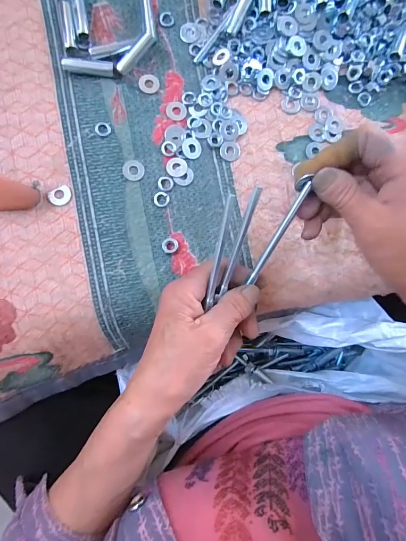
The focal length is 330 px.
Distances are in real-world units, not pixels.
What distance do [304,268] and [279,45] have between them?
208 millimetres

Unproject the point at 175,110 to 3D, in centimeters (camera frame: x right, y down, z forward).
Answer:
(-2.6, -14.7, 29.9)

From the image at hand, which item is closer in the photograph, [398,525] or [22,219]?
[398,525]

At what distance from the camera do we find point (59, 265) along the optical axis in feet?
0.914

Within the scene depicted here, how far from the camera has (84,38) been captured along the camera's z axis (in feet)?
0.930

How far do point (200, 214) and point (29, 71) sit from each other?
19.4 cm

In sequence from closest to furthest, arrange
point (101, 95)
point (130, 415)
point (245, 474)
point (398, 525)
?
point (398, 525) < point (130, 415) < point (245, 474) < point (101, 95)

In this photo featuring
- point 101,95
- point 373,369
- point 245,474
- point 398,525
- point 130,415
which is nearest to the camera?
point 398,525

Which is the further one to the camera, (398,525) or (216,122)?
(216,122)

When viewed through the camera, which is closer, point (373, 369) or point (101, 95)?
point (101, 95)

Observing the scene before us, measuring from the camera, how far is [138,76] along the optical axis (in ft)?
0.969

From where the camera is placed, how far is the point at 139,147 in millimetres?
292

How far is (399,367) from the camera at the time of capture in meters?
0.384

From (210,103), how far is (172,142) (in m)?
0.052

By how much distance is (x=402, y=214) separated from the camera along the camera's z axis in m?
0.206

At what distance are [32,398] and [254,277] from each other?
24.0 cm

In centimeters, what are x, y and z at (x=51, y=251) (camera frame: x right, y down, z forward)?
(-12.8, -1.7, 27.9)

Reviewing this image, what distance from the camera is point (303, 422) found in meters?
0.323

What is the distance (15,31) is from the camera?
27.7 cm

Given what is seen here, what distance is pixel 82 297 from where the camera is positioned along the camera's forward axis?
0.278m

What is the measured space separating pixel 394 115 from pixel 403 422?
0.927ft

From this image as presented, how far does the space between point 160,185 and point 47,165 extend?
0.321 feet

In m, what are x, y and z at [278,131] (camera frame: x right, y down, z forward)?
(0.072, -0.134, 0.311)
